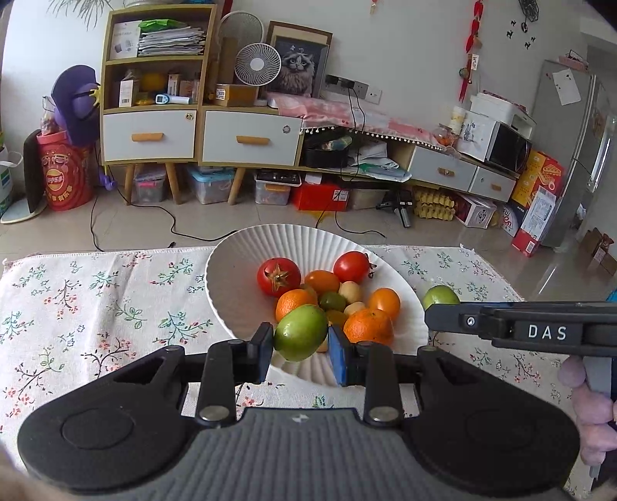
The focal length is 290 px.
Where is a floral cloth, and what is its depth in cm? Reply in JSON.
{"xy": [78, 315], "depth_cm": 21.4}
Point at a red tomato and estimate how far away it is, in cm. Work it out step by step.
Position in the image: (279, 275)
Opposite edges: (259, 285), (297, 266)
Size in pixels = sqrt((297 - 259)**2 + (285 - 266)**2) = 42 px
Real size ~ 3.7 cm
Distance = focal length * real size / size in pixels = 290 * 3.7 / 42 = 25.5 cm
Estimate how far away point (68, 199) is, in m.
0.877
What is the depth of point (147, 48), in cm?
64.7
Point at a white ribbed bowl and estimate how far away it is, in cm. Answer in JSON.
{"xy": [241, 306], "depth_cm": 22.6}
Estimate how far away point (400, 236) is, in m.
1.190
